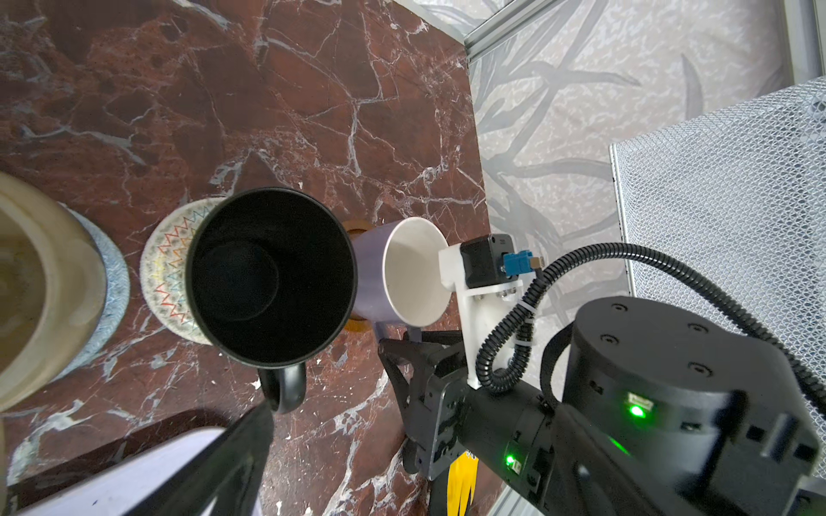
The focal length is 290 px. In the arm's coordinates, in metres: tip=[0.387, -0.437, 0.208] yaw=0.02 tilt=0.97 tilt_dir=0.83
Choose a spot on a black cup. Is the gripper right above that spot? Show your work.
Black cup: at (268, 276)
Where the gripper would land: (286, 378)
Gap right in the picture: about 0.014 m, ignoring height (the point only appears left of the landing spot because of the viewpoint)
Gap up in the picture: about 0.062 m
Picture right, in the arm's axes = (cos(yaw), sin(yaw)) = (cos(0.02), sin(0.02)) = (1.000, 0.020)
Picture up, in the arm's axes = (-sin(yaw), cos(yaw)) = (-0.020, 1.000)
Move = gap right * picture right + gap up * picture up = 0.014 * (1.000, 0.020) + 0.062 * (-0.020, 1.000) = (0.013, 0.062) m
Target = tip + move = (0.387, -0.437) + (0.013, 0.062) = (0.400, -0.375) m
Distance to move = sqrt(0.013^2 + 0.062^2) = 0.063 m
Lined up (within 0.02 m)? 0.063 >= 0.02, so no
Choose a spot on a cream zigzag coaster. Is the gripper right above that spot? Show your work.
Cream zigzag coaster: at (164, 276)
Where the gripper would land: (286, 378)
Gap right in the picture: about -0.050 m
Gap up in the picture: about 0.057 m
Picture right, in the arm's axes = (cos(yaw), sin(yaw)) = (cos(0.02), sin(0.02)) = (1.000, 0.020)
Picture up, in the arm's axes = (-sin(yaw), cos(yaw)) = (-0.020, 1.000)
Move = gap right * picture right + gap up * picture up = -0.050 * (1.000, 0.020) + 0.057 * (-0.020, 1.000) = (-0.051, 0.056) m
Target = tip + move = (0.387, -0.437) + (-0.051, 0.056) = (0.336, -0.381) m
Distance to move = sqrt((-0.051)^2 + 0.056^2) = 0.076 m
Lined up (within 0.02 m)? 0.076 >= 0.02, so no
